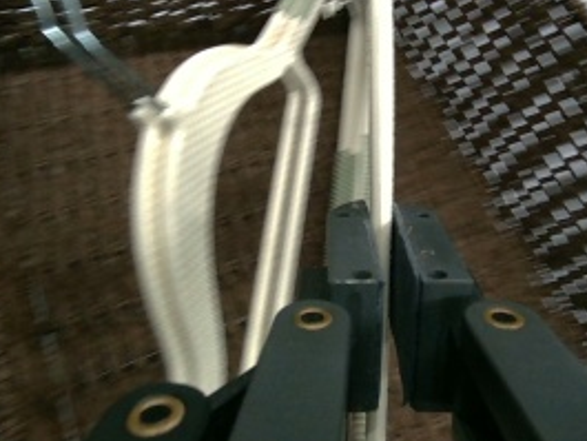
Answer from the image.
Which is farther away in this picture, pixel 162,204 or pixel 344,236? Tell me briefly.
Answer:
Given pixel 162,204 and pixel 344,236, the farther one from the lens is pixel 162,204.
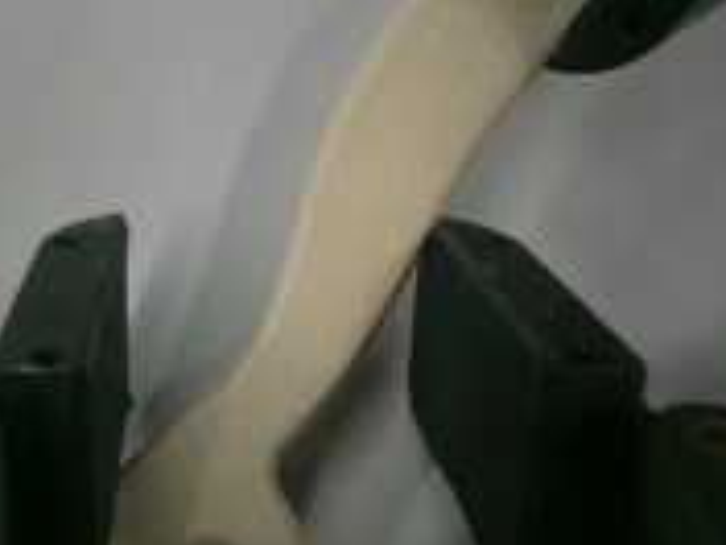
Which is farther away in this picture, pixel 154,460 or pixel 117,163? Tell me briefly.
Answer:
Given pixel 154,460 and pixel 117,163, the farther one from the lens is pixel 117,163.
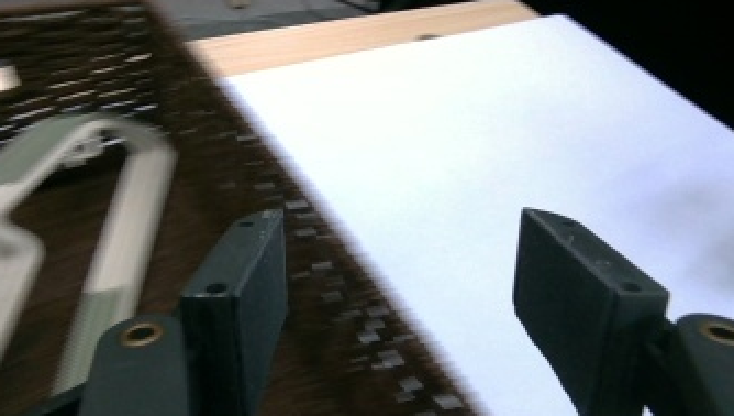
Which is farther away in this picture, pixel 530,18 or pixel 519,364? Tell me briefly.
Answer:
Given pixel 530,18 and pixel 519,364, the farther one from the lens is pixel 530,18.
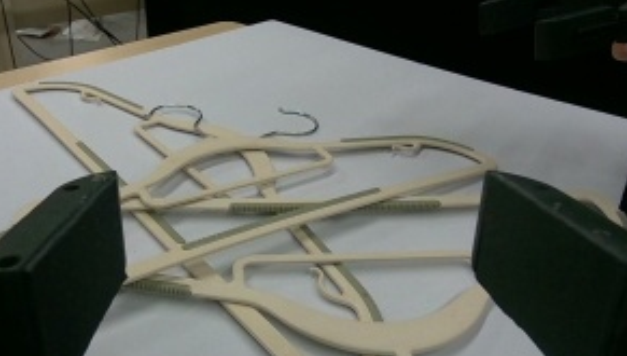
Which is farther away in this picture, pixel 468,119 or pixel 382,154? Tell me briefly.
Answer:
Given pixel 468,119 and pixel 382,154, the farther one from the lens is pixel 468,119.
